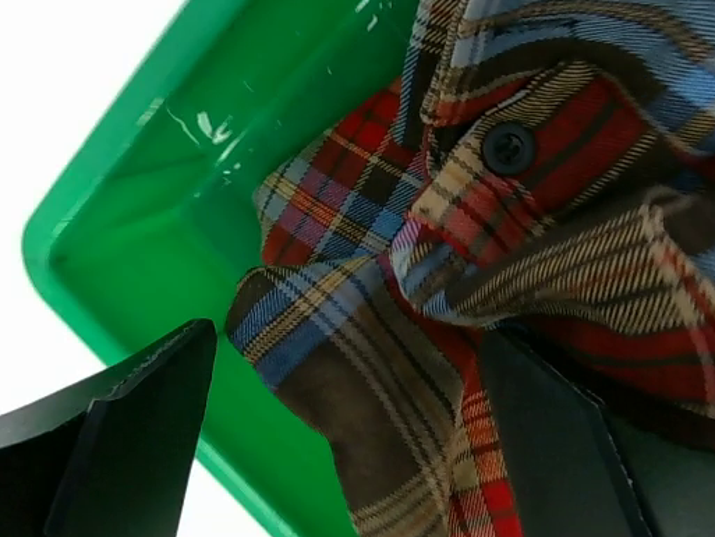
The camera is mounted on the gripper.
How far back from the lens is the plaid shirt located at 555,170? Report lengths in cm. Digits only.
12.0
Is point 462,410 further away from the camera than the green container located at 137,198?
No.
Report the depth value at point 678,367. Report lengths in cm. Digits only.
9.2
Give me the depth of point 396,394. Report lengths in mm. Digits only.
141
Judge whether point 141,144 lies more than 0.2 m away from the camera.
No.
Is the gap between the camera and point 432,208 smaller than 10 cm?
No.
